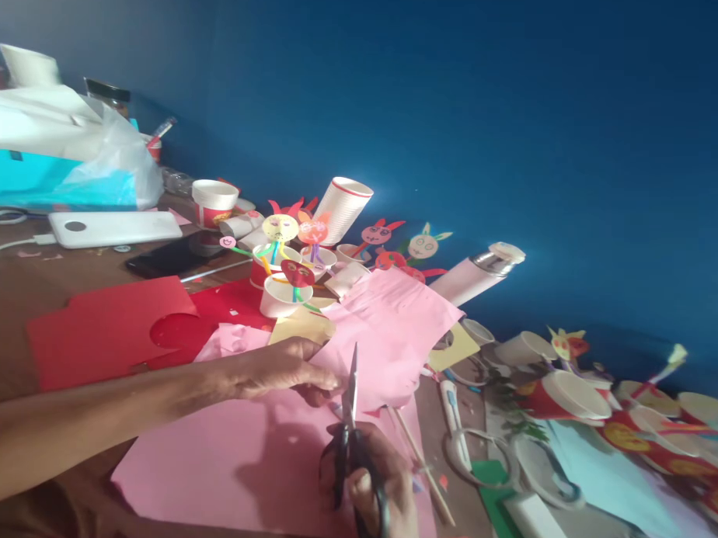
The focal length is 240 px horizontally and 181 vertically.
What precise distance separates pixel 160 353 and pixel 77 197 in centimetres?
34.0

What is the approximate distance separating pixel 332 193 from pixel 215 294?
0.280m

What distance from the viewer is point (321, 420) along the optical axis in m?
0.273

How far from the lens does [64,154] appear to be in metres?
0.338

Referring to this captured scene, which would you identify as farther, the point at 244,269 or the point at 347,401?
the point at 244,269

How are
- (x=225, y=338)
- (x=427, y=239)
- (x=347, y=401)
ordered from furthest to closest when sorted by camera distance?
(x=427, y=239), (x=225, y=338), (x=347, y=401)

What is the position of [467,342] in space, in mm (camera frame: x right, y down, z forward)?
(183, 168, 445)

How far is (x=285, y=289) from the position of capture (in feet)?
1.235

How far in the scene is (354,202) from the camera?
1.325 feet

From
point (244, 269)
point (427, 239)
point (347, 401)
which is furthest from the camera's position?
point (427, 239)

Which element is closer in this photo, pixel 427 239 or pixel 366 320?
pixel 366 320

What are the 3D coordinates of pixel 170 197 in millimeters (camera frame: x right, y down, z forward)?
(-429, -218, 505)

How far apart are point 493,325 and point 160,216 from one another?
0.689 meters

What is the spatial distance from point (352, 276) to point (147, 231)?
34.7cm

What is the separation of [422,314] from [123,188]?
542 millimetres

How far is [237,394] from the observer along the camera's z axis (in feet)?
0.647

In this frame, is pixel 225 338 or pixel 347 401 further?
pixel 225 338

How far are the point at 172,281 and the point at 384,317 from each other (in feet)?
0.998

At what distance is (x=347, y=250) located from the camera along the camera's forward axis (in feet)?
1.650

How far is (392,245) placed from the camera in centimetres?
48.7

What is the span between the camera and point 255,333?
1.043 ft

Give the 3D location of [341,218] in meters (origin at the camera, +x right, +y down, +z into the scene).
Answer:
(-0.032, -0.117, 0.425)

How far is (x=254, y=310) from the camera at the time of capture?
35.0 centimetres
